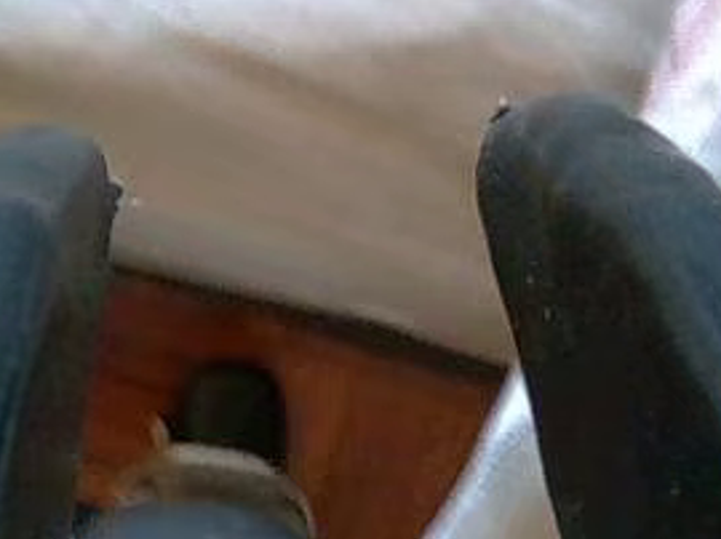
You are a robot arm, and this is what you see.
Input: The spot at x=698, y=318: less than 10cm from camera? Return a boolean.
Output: True
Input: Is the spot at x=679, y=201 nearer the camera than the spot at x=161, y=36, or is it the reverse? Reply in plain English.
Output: I'd say the spot at x=679, y=201.
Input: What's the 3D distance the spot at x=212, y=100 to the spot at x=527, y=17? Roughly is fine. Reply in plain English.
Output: My estimate is 7cm.
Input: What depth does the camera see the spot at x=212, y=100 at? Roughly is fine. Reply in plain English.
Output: The depth is 24cm.
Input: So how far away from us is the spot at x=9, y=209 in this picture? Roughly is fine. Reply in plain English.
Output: The spot at x=9, y=209 sits about 7cm away.
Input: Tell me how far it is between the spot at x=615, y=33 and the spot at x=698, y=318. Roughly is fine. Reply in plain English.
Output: Around 17cm, point to point.
